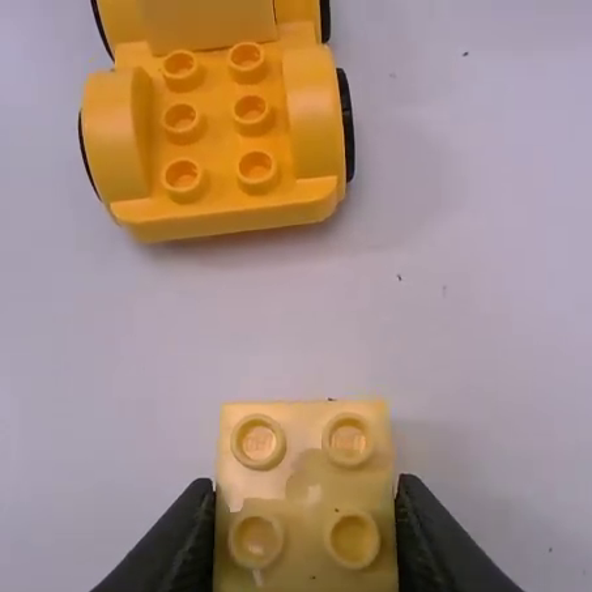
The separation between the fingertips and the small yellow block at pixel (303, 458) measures 1 centimeter.
